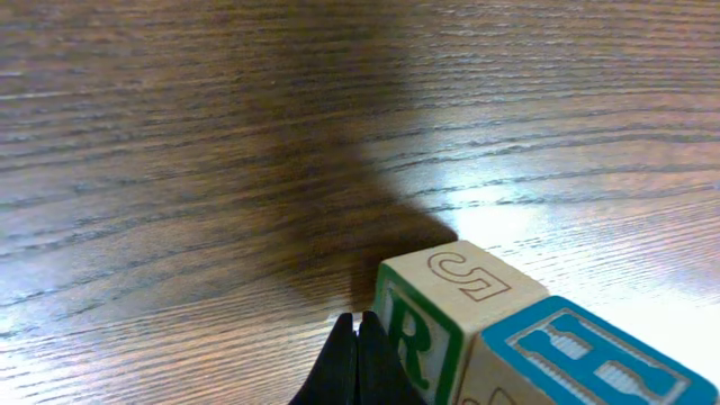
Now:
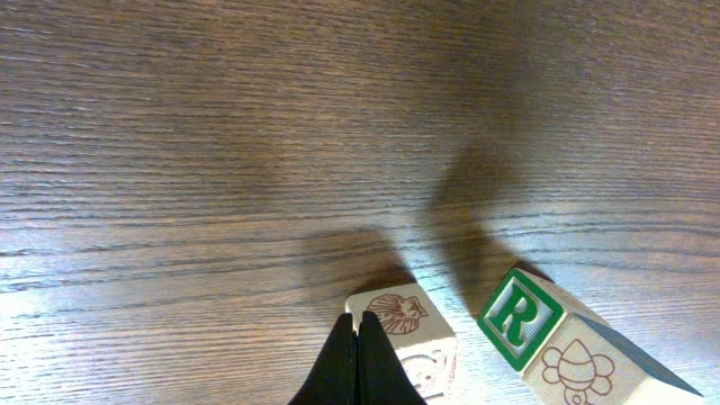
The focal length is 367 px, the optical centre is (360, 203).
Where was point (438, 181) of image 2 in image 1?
[212, 86]
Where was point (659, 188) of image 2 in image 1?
[604, 75]
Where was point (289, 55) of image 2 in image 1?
out of view
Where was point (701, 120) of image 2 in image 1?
out of view
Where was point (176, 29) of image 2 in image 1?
out of view
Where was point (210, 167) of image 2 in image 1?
out of view
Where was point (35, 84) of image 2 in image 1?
out of view
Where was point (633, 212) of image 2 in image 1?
[572, 115]
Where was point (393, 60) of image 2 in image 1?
out of view
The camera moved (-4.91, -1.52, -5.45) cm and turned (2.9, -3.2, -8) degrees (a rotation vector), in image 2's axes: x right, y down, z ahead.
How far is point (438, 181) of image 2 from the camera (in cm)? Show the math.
Match in image 1: (212, 86)
Lens distortion: small
Without the rotation = (212, 86) rotated by (-2.9, 3.2, 8) degrees = (253, 91)
Parallax in x = 253 − 438 = -185 px
Pixels from centre = 253 − 360 = -107 px
Depth = (focal length × move right − pixels from centre × move ahead) / parallax = (367 × (-4.91) − (-107) × (-5.45)) / (-185) = (-1801.97 − 583.15) / (-185) = -2385.12 / (-185) = 12.9 cm
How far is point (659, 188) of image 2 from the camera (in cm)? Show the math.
Match in image 1: (604, 75)
Lens distortion: small
Without the rotation = (604, 75) rotated by (-2.9, 3.2, 8) degrees = (646, 128)
Parallax in y = 128 − 188 = -60 px
Pixels from centre = 128 − 203 = -75 px
Depth = (focal length × move down − pixels from centre × move ahead) / parallax = (367 × (-1.52) − (-75) × (-5.45)) / (-60) = (-557.84 − 408.75) / (-60) = -966.59 / (-60) = 16.1 cm
